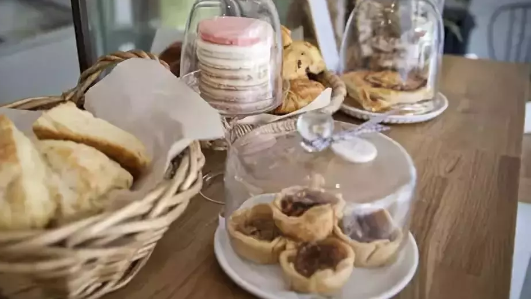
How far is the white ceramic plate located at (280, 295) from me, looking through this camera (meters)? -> Approximately 0.814 m
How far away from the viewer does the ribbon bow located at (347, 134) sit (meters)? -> Approximately 0.942 m
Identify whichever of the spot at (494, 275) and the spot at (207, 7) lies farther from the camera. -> The spot at (207, 7)
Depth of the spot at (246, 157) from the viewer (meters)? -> Approximately 0.940 m
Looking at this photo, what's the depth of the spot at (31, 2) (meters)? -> Approximately 1.222 m
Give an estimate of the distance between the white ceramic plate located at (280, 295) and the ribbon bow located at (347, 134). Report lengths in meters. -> Approximately 0.212 m
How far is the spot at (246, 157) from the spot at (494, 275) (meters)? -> Approximately 0.278 m
